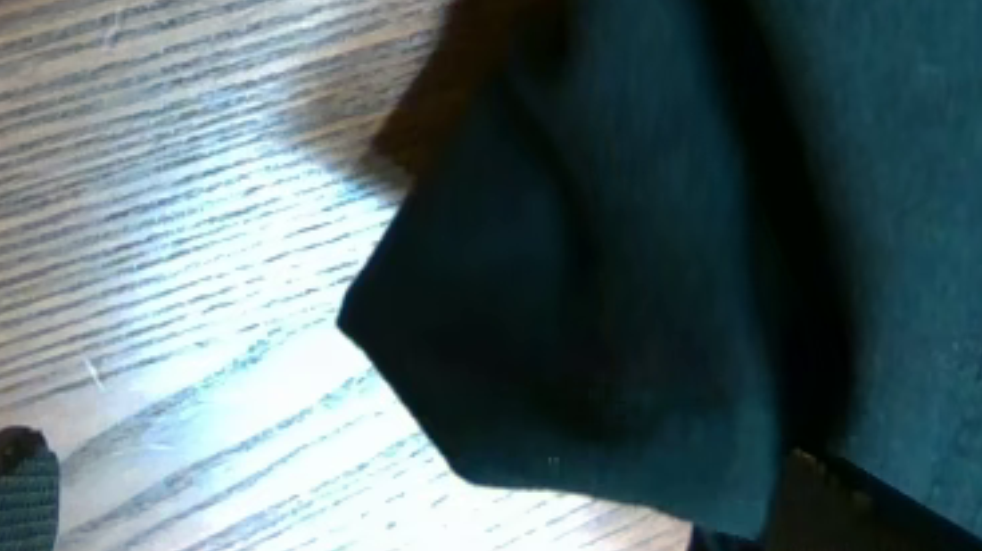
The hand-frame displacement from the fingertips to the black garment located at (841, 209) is 6.7 centimetres right, 0.7 centimetres up and 4.9 centimetres forward.
